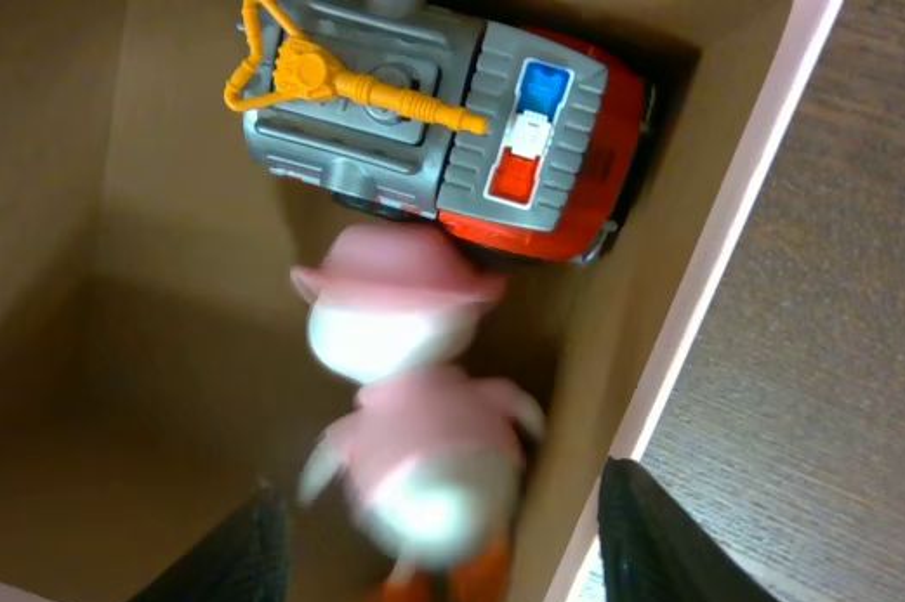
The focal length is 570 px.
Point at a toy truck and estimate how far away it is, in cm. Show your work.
Location: (516, 183)
Edges: (249, 72), (630, 168)
Span in pixels = sqrt((630 - 249)^2 + (168 - 72)^2) = 393 px
Real span ≈ 10.2 cm
Depth = focal length * real span / span in pixels = 570 * 10.2 / 393 = 14.8 cm
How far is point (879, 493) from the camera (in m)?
0.200
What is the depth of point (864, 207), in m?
0.181
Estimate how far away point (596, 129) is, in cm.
13.9
